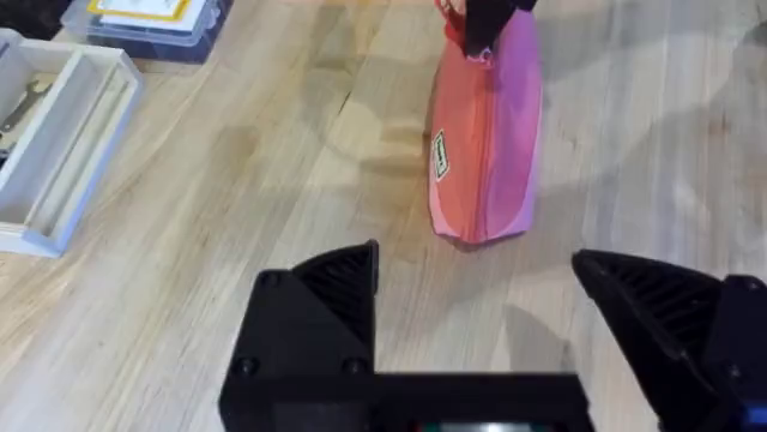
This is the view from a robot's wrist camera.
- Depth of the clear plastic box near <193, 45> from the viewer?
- It's 41 cm away.
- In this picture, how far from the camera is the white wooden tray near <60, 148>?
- About 37 cm from the camera.
